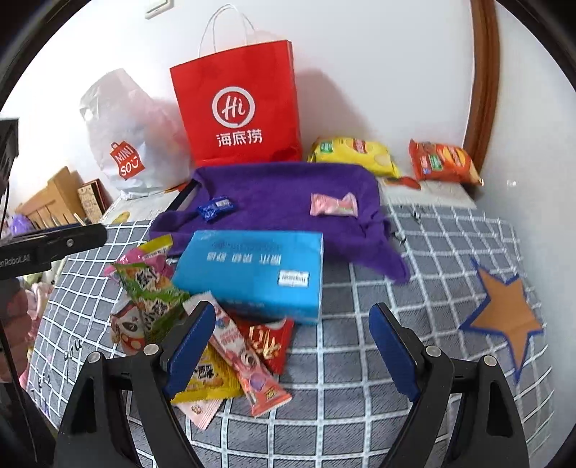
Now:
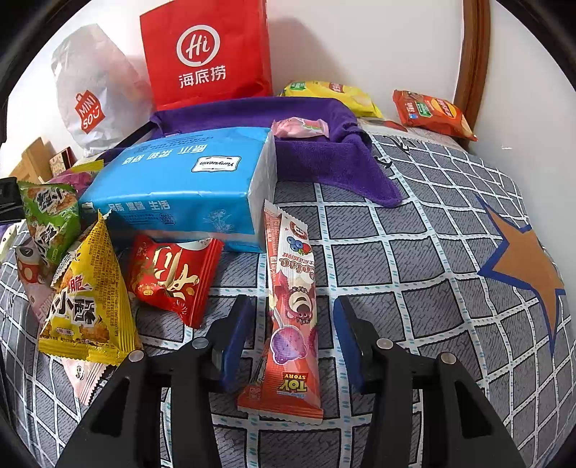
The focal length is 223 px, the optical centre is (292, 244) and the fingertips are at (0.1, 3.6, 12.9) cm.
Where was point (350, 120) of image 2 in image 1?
[375, 205]
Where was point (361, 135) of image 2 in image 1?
[383, 224]
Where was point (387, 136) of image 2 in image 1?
[403, 205]
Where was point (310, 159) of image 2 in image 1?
[346, 248]
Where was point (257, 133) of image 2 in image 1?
[314, 242]
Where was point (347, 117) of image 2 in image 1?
[372, 198]
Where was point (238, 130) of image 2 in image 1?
[299, 238]
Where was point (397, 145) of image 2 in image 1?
[411, 215]
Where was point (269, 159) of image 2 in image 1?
[322, 262]
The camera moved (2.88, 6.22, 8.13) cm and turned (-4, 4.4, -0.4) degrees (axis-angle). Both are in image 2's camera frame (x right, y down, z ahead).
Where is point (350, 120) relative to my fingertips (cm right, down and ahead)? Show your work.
Same point in image 1: (375, 205)
Lens distortion: too large to triangulate
Depth ≈ 21.6 cm
Right of the camera ≈ 6.5 cm
Down from the camera ≈ -14.0 cm
Offset = (right, down, depth) - fingertips = (6.5, -14.0, 21.6) - (0.1, 3.6, 12.9) = (6.4, -17.6, 8.7) cm
Between the fingers? no
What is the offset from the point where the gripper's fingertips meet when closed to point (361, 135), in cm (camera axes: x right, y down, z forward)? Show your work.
Same point in image 1: (383, 224)
Lens distortion: too large to triangulate
Depth ≈ 19.4 cm
Right of the camera ≈ 6.8 cm
Down from the camera ≈ -10.9 cm
Offset = (right, down, depth) - fingertips = (6.8, -10.9, 19.4) - (0.1, 3.6, 12.9) = (6.7, -14.5, 6.5) cm
Between the fingers? no
